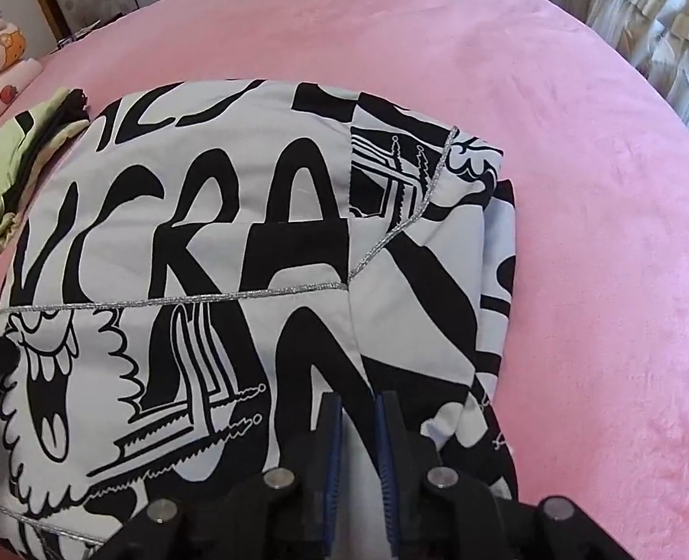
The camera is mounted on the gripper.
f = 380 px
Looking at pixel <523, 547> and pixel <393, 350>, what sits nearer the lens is pixel <523, 547>.
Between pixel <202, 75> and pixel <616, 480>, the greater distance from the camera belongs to pixel <202, 75>.
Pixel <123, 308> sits 156 millimeters from the camera.
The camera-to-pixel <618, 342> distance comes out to 160 millimeters.
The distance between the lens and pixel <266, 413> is 142 millimeters.
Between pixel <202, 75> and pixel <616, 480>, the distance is 553 millimeters.
